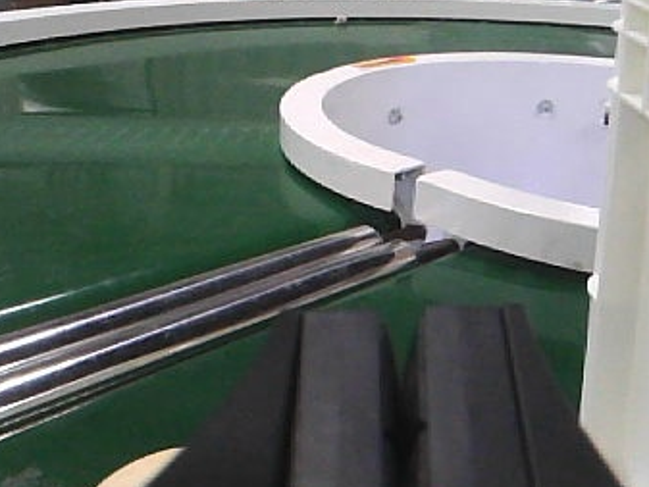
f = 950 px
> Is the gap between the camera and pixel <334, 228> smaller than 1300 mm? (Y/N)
Y
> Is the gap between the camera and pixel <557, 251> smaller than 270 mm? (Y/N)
N
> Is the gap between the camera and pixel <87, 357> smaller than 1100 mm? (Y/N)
Y
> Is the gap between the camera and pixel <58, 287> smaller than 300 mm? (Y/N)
N
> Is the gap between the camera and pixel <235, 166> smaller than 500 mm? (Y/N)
N
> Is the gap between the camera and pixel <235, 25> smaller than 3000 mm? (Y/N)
Y
